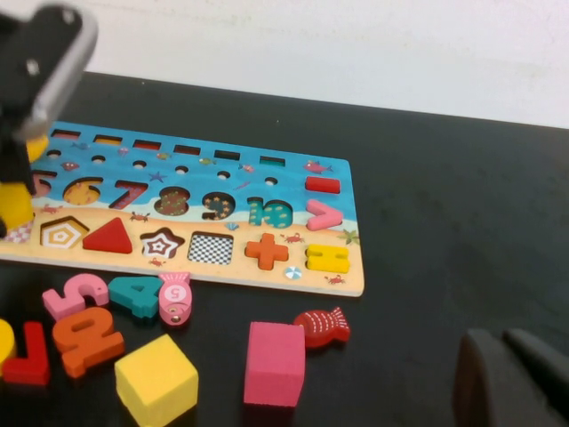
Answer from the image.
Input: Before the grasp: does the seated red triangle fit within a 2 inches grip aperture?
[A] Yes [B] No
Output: A
